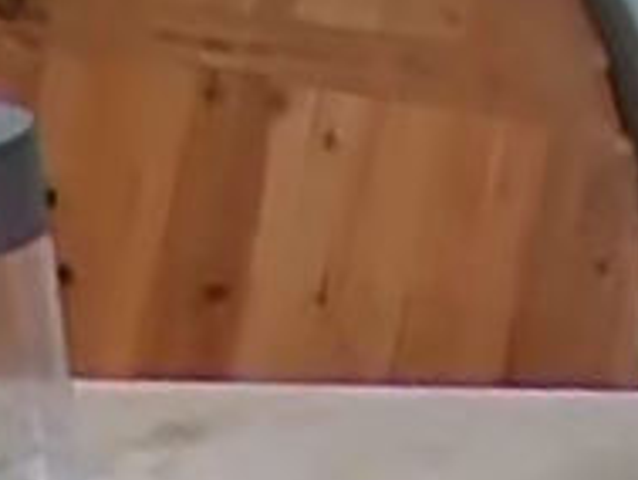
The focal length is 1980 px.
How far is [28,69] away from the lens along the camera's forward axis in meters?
1.574

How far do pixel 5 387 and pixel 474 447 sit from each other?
26.4 cm

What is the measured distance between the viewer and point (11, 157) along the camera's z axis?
0.620 meters

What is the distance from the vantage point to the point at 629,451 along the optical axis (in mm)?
815

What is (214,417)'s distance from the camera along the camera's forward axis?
903 mm

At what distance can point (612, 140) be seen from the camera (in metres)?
1.503

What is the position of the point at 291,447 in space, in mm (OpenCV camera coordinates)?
(-12, 91, 867)

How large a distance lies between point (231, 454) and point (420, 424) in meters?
0.085

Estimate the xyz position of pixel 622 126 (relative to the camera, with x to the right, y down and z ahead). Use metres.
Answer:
(0.230, -0.086, 1.494)

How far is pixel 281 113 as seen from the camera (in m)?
1.574

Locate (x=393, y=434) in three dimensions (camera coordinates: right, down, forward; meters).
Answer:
(0.033, 0.086, 0.872)

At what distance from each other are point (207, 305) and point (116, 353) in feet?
0.468

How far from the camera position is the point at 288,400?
912mm

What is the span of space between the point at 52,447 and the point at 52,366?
0.031 meters

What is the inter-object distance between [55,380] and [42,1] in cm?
92.5

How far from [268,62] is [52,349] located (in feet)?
2.917

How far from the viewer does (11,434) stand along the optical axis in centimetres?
66.8

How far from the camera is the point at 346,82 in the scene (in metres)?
1.523
